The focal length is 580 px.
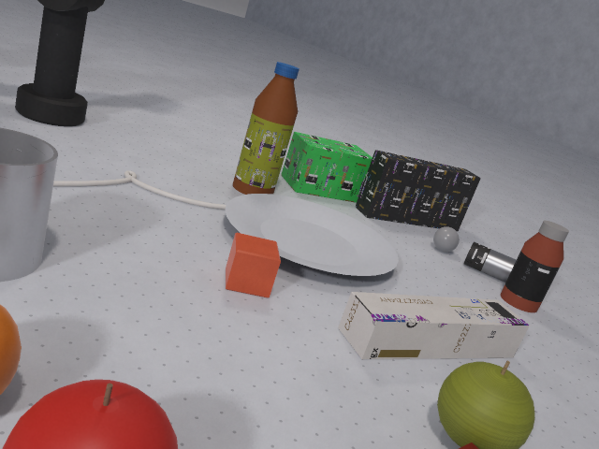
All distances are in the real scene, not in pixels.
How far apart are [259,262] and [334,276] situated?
0.129 m

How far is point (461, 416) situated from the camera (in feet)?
1.260

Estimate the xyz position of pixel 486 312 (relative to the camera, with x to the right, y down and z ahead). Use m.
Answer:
(0.176, 0.083, 0.542)

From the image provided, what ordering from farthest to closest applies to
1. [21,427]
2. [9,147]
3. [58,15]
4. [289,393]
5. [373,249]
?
[58,15] > [373,249] > [9,147] > [289,393] > [21,427]

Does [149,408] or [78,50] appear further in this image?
[78,50]

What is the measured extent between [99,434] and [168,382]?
14.8 cm

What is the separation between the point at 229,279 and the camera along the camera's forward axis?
51.2 cm

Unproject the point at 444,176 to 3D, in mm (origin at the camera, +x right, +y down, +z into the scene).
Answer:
(213, -71, 850)

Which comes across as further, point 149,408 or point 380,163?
point 380,163

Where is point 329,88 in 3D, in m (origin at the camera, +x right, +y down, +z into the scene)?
(0.115, -0.516, 2.184)

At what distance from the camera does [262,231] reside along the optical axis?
2.160 feet

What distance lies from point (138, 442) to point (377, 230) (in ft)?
1.934

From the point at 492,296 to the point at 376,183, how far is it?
9.00 inches

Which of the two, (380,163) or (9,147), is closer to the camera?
(9,147)

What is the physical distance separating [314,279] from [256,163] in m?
0.224

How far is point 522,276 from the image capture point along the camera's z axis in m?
0.675

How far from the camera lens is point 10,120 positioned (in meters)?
0.768

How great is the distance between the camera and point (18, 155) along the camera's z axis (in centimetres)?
46.4

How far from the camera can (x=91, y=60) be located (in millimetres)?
1311

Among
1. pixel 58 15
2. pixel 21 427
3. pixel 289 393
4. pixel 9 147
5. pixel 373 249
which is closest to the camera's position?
pixel 21 427

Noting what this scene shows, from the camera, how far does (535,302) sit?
0.678 meters

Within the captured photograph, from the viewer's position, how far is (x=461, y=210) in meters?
0.891

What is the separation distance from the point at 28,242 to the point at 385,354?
296 millimetres
